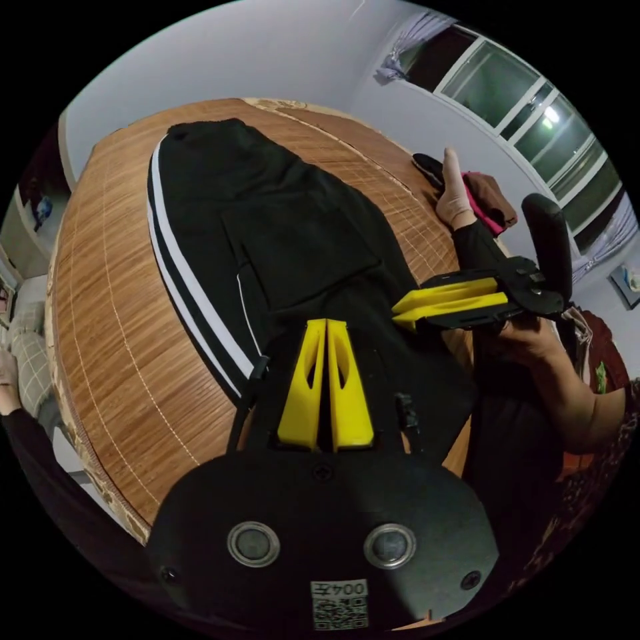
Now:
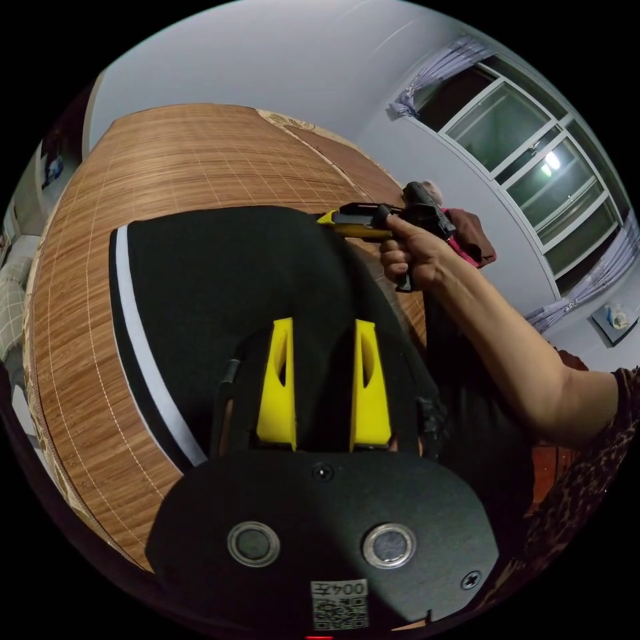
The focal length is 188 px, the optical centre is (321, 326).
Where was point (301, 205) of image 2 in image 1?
hidden
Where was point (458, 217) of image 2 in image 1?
[477, 181]
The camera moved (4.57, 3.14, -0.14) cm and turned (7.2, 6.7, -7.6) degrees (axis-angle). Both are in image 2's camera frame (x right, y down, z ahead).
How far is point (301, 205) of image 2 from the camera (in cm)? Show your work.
Match in image 1: hidden, so can't triangulate
Estimated depth ≈ 36.5 cm
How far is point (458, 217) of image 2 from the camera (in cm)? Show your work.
Match in image 1: (477, 181)
Lens distortion: too large to triangulate
Estimated depth ≈ 57.3 cm
